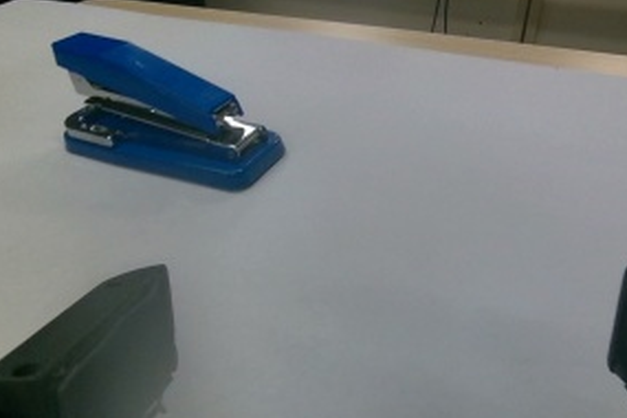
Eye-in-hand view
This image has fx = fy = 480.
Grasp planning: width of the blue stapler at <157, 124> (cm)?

The blue stapler at <157, 124> measures 6 centimetres across.

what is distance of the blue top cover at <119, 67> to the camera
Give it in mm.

The range from the camera to the blue top cover at <119, 67> is 249 millimetres.

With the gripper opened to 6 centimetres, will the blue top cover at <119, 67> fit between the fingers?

Yes

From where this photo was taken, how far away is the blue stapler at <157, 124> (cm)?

Looking through the camera, the blue stapler at <157, 124> is about 26 centimetres away.

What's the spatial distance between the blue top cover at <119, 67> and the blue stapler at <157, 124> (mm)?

The distance of the blue top cover at <119, 67> from the blue stapler at <157, 124> is about 33 millimetres.

